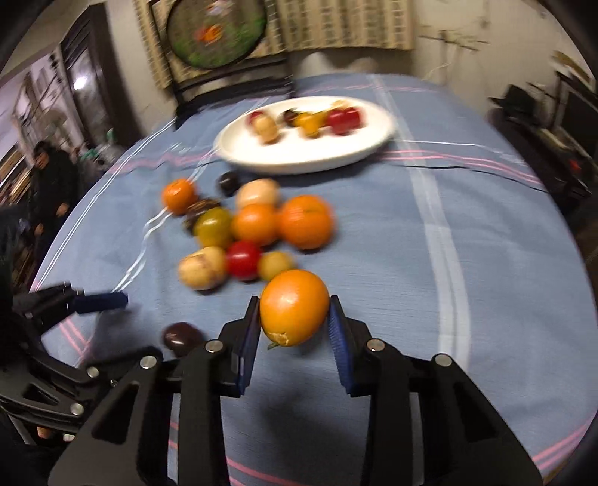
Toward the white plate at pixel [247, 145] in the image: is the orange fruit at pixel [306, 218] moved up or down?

Up

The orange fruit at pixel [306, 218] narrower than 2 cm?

No

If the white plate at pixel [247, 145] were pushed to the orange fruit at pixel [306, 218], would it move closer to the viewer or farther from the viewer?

Closer

